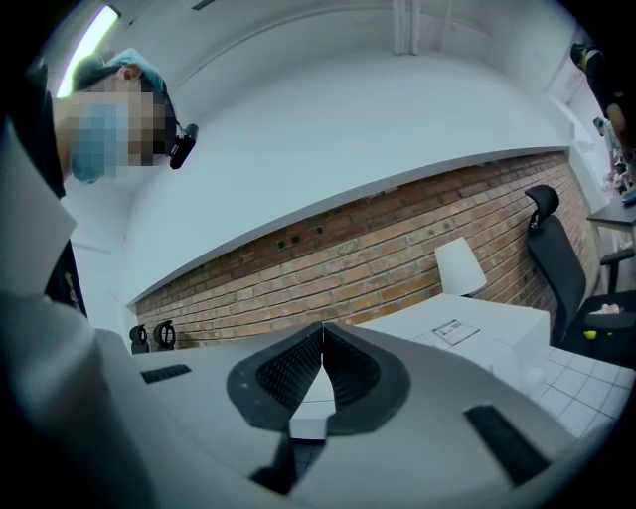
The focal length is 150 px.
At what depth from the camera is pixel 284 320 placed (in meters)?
0.623

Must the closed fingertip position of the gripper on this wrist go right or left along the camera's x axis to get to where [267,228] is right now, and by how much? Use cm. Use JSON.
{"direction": "left", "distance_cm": 21.7}

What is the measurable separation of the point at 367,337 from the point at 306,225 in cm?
62.7

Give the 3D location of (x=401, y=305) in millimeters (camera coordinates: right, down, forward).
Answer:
(316, 219, 526)

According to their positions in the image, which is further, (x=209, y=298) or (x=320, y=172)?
(x=209, y=298)

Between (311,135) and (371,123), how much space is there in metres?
0.282

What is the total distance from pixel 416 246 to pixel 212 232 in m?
0.932

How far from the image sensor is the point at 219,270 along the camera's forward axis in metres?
0.760

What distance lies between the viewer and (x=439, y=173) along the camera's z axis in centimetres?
57.1

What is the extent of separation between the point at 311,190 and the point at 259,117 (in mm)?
746

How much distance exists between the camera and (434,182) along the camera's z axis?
1.879 feet

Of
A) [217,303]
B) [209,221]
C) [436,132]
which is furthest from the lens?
[217,303]

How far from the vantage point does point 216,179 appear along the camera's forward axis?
713mm

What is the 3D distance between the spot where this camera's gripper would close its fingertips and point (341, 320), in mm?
525

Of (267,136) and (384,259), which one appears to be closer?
(384,259)

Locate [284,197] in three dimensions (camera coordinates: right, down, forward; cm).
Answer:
(-14.4, -20.8, 56.9)

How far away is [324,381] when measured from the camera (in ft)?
0.562

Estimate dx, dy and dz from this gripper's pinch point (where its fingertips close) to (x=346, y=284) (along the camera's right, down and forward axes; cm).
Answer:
(10.9, 8.9, 48.7)

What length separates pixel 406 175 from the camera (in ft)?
1.655

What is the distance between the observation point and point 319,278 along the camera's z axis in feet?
2.044

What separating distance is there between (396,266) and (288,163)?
2.065 ft

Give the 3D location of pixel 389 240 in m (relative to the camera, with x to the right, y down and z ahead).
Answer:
(0.279, -0.039, 0.584)

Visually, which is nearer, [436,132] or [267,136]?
[436,132]

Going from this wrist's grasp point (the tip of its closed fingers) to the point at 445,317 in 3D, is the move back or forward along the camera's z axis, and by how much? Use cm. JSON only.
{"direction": "forward", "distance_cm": 10.2}

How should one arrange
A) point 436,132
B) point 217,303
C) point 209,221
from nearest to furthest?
point 436,132, point 209,221, point 217,303

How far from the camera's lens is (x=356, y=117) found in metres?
0.572

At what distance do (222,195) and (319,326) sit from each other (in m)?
0.837
